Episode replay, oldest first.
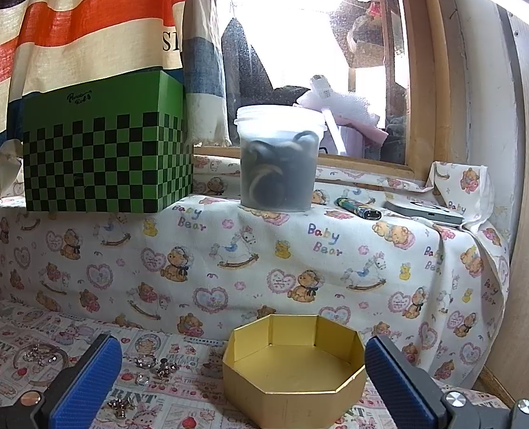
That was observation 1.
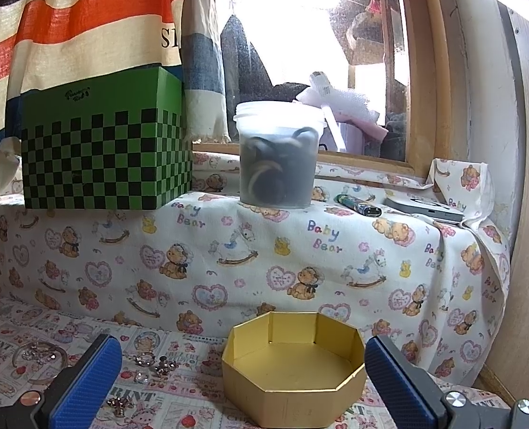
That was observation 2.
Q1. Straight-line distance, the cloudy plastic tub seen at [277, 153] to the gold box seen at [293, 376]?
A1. 20.9 centimetres

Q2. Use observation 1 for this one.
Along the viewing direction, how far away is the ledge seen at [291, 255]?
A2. 27.4 centimetres

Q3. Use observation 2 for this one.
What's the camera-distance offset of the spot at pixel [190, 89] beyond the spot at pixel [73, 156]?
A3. 4.6 centimetres

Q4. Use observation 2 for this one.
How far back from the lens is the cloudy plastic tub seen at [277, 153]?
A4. 27.5 centimetres

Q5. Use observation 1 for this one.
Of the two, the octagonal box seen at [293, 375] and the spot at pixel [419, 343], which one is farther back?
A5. the spot at pixel [419, 343]

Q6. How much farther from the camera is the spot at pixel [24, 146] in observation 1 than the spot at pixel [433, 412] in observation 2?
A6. 18.0 centimetres

